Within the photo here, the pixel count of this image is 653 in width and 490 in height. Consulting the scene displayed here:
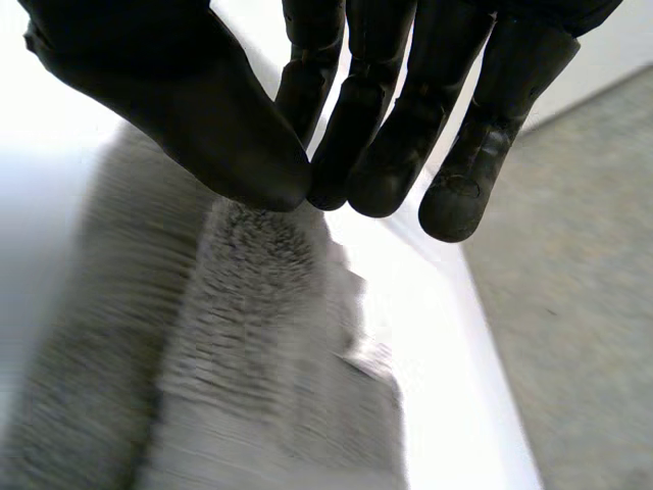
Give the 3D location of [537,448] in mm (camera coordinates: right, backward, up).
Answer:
(303, -564, -293)

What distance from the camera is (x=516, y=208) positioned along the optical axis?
2.438 feet

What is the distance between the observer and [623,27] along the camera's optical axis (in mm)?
638

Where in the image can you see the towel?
(254, 337)

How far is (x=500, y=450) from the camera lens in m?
0.466

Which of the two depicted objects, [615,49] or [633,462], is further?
[615,49]

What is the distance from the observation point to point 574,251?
0.646m

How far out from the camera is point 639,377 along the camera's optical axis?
1.734 feet

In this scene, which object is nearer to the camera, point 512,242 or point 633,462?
point 633,462

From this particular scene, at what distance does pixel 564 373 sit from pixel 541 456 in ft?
0.399

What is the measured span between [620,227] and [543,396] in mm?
288

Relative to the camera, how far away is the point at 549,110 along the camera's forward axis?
0.757 m

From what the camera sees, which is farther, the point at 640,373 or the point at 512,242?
the point at 512,242

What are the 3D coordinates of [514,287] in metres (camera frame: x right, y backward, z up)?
(0.327, -0.683, -0.078)

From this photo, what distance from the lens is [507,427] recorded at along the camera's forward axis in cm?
52.8

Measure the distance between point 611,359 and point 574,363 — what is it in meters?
0.046

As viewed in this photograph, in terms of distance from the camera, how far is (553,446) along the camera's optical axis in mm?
554

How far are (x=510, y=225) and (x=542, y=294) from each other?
145 mm
